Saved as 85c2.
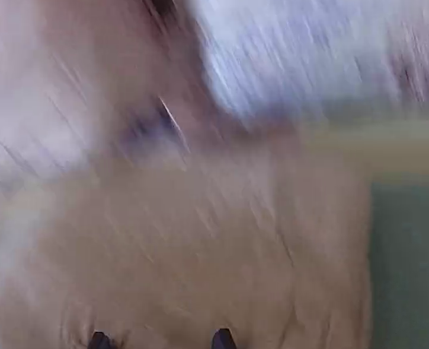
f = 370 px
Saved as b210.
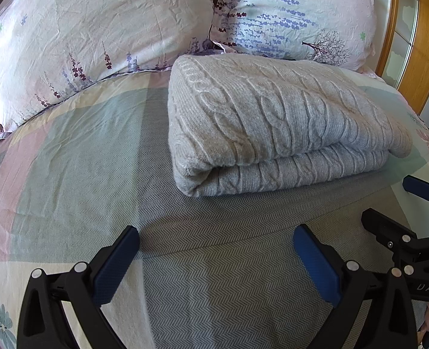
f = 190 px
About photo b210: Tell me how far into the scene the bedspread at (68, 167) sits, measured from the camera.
5.3 in
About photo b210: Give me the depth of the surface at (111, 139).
6.2 in
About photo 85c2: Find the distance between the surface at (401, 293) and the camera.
6.0 in
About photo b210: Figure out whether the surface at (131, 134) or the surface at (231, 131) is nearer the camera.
the surface at (231, 131)
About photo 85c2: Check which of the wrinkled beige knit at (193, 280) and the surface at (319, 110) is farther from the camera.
the surface at (319, 110)
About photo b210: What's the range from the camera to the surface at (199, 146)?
3.6 in
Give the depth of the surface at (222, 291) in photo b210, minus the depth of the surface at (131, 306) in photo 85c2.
-2.8 in
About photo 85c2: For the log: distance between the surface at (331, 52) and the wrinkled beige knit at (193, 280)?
8.3 in
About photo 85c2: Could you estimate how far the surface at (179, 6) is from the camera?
12.6 in
